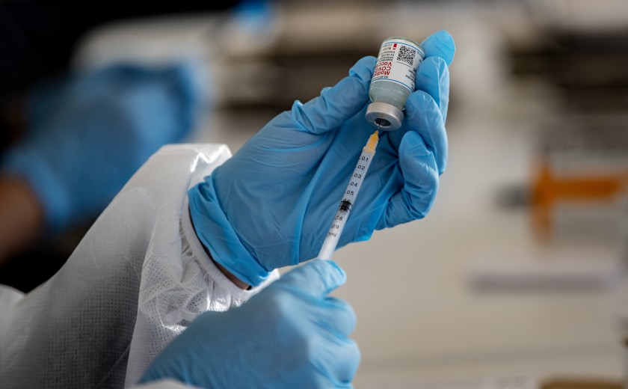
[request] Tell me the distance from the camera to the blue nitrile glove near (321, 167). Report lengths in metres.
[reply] about 0.544 metres
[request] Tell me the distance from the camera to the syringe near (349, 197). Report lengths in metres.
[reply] about 0.524 metres
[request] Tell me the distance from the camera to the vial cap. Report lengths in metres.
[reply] about 0.499 metres
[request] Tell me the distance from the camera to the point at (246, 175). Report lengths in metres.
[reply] about 0.545 metres
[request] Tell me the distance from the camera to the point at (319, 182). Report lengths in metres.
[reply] about 0.548 metres
